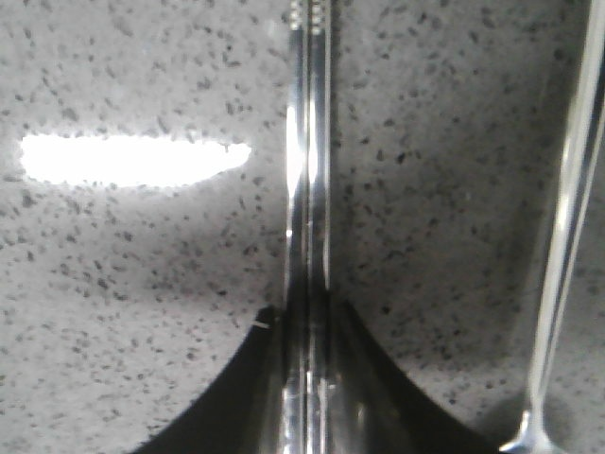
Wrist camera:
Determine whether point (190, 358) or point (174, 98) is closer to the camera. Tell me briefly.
Point (174, 98), I think.
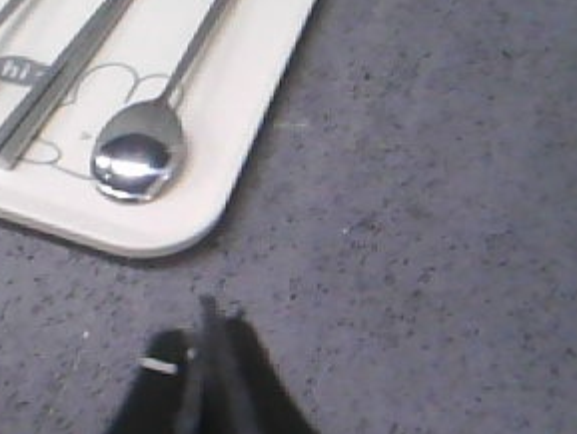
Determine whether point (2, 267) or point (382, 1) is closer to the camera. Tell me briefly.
Point (2, 267), I think.
